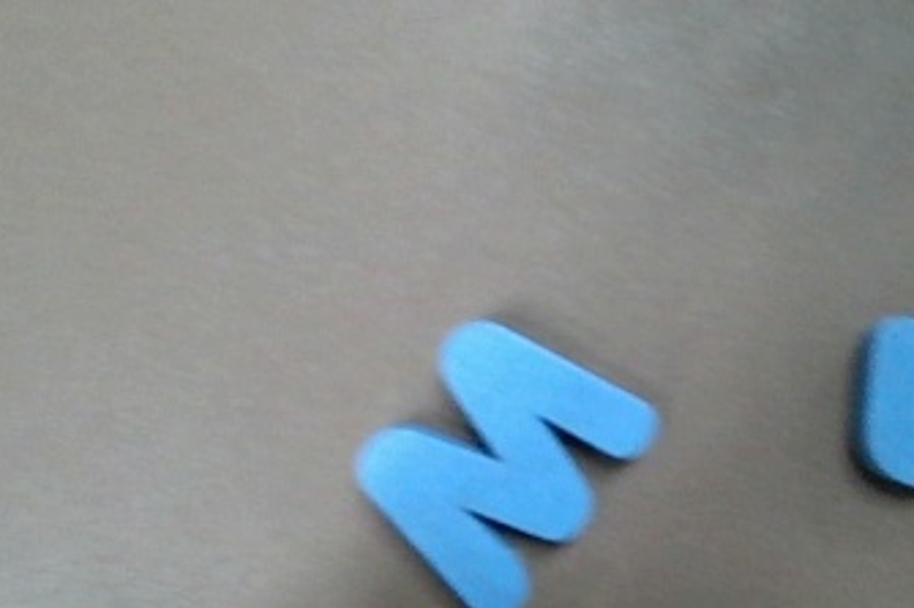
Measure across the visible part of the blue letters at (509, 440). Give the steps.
Real size ≈ 3.5 cm
Edges: (421, 554), (570, 362)
Size in pixels = √((570 - 421)² + (554 - 362)²) = 243 px
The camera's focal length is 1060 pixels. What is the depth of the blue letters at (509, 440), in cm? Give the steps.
Distance = focal length × real size / size in pixels = 1060 × 3.5 / 243 = 15.3 cm
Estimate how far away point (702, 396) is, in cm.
15.7
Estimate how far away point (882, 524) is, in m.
0.157
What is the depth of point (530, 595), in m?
0.158
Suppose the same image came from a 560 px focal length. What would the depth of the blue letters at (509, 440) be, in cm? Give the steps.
Distance = focal length × real size / size in pixels = 560 × 3.5 / 243 = 8.1 cm
